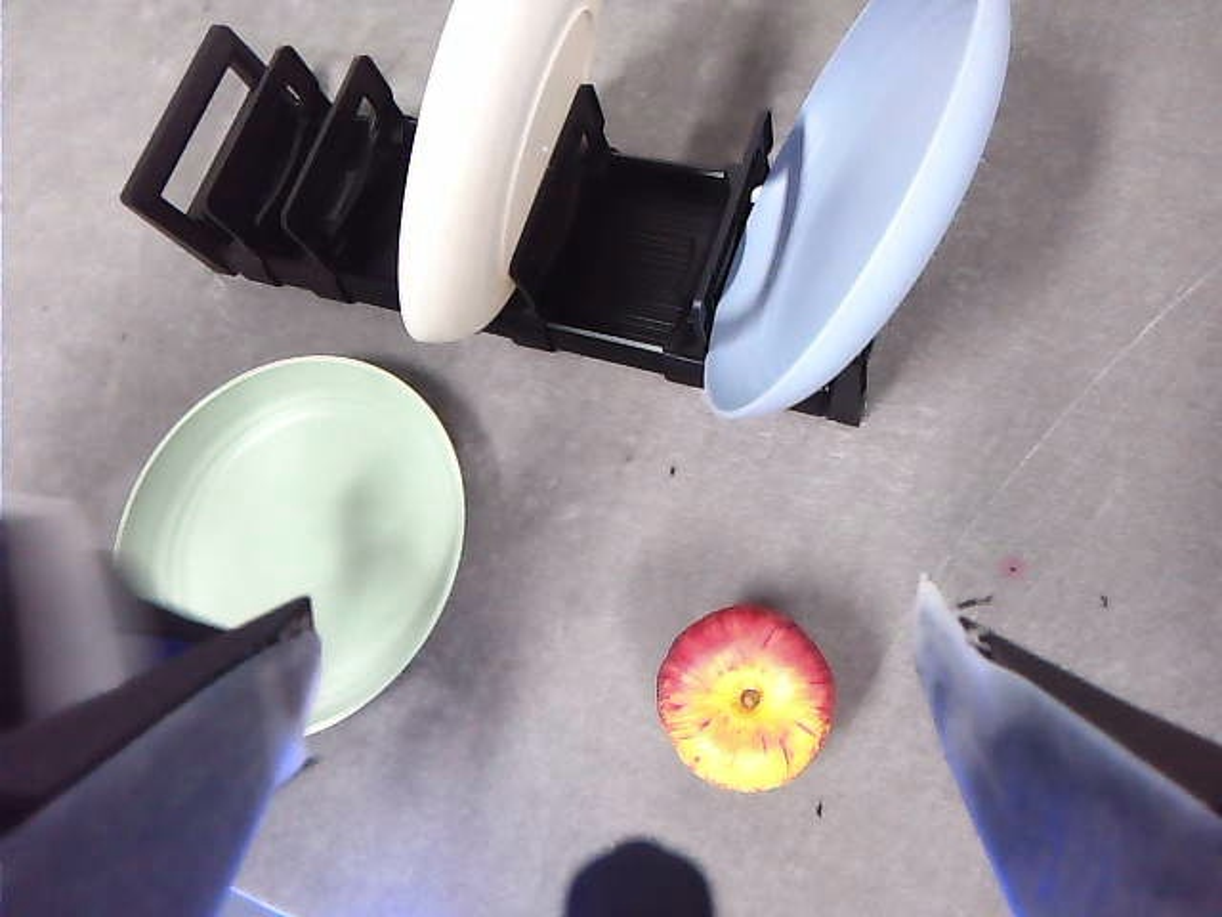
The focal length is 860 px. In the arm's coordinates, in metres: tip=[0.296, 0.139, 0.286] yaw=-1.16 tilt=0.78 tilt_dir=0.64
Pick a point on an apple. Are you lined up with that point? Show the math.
Apple: at (745, 700)
Where the gripper would land if lowered vertically: (741, 729)
Offset right in the picture ≈ 0.002 m
Offset up in the picture ≈ 0.010 m
Picture right, in the arm's axes = (cos(yaw), sin(yaw)) = (cos(-1.16), sin(-1.16)) = (0.399, -0.917)
Picture up, in the arm's axes = (-sin(yaw), cos(yaw)) = (0.917, 0.399)
Move = offset right × picture right + offset up × picture up = 0.002 × (0.399, -0.917) + 0.010 × (0.917, 0.399) = (0.010, 0.002) m
New position = tip + move = (0.296, 0.139) + (0.010, 0.002) = (0.306, 0.141) m
Distance to move = √(0.010² + 0.002²) = 0.010 m
Lined up (within 0.02 m)? 0.010 < 0.02, so yes
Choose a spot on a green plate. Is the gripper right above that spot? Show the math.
Green plate: at (294, 526)
Where the gripper would land if lowered vertically: (741, 729)
Offset right in the picture ≈ -0.240 m
Offset up in the picture ≈ 0.110 m
Picture right, in the arm's axes = (cos(yaw), sin(yaw)) = (cos(-1.16), sin(-1.16)) = (0.399, -0.917)
Picture up, in the arm's axes = (-sin(yaw), cos(yaw)) = (0.917, 0.399)
Move = offset right × picture right + offset up × picture up = -0.240 × (0.399, -0.917) + 0.110 × (0.917, 0.399) = (0.005, 0.264) m
New position = tip + move = (0.296, 0.139) + (0.005, 0.264) = (0.301, 0.403) m
Distance to move = √(0.005² + 0.264²) = 0.264 m
Lined up (within 0.02 m)? 0.264 ≥ 0.02, so no
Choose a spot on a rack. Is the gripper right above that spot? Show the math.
Rack: at (230, 155)
Where the gripper would land if lowered vertically: (741, 729)
Offset right in the picture ≈ -0.261 m
Offset up in the picture ≈ 0.296 m
Picture right, in the arm's axes = (cos(yaw), sin(yaw)) = (cos(-1.16), sin(-1.16)) = (0.399, -0.917)
Picture up, in the arm's axes = (-sin(yaw), cos(yaw)) = (0.917, 0.399)
Move = offset right × picture right + offset up × picture up = -0.261 × (0.399, -0.917) + 0.296 × (0.917, 0.399) = (0.167, 0.357) m
New position = tip + move = (0.296, 0.139) + (0.167, 0.357) = (0.463, 0.496) m
Distance to move = √(0.167² + 0.357²) = 0.394 m
Lined up (within 0.02 m)? 0.394 ≥ 0.02, so no
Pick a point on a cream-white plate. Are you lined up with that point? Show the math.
Cream-white plate: at (487, 163)
Where the gripper would land if lowered vertically: (741, 729)
Offset right in the picture ≈ -0.072 m
Offset up in the picture ≈ 0.183 m
Picture right, in the arm's axes = (cos(yaw), sin(yaw)) = (cos(-1.16), sin(-1.16)) = (0.399, -0.917)
Picture up, in the arm's axes = (-sin(yaw), cos(yaw)) = (0.917, 0.399)
Move = offset right × picture right + offset up × picture up = -0.072 × (0.399, -0.917) + 0.183 × (0.917, 0.399) = (0.139, 0.139) m
New position = tip + move = (0.296, 0.139) + (0.139, 0.139) = (0.435, 0.278) m
Distance to move = √(0.139² + 0.139²) = 0.197 m
Lined up (within 0.02 m)? 0.197 ≥ 0.02, so no
